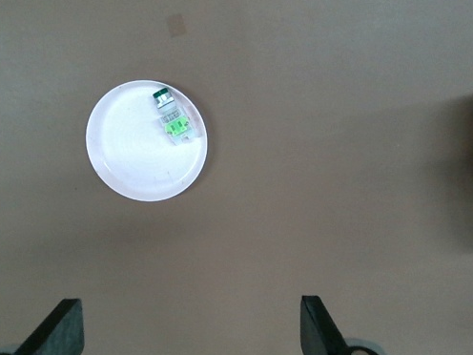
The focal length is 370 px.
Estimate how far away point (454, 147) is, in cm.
56.0
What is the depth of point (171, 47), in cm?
54.3
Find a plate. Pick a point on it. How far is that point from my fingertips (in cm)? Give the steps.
Where the fingertips would meet: pixel (194, 305), depth ≈ 16.4 cm
Plate: pixel (133, 156), depth ≈ 57.9 cm
Forward = object depth − fingertip depth = 57.9 − 16.4 = 41.5 cm
Right of the fingertips ≈ -12.2 cm
Down from the fingertips ≈ -7.7 cm
Total distance = √(forward² + right² + down²) = √(41.5² + (-12.2)² + (-7.7)²) = 43.9 cm
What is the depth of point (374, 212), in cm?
58.6
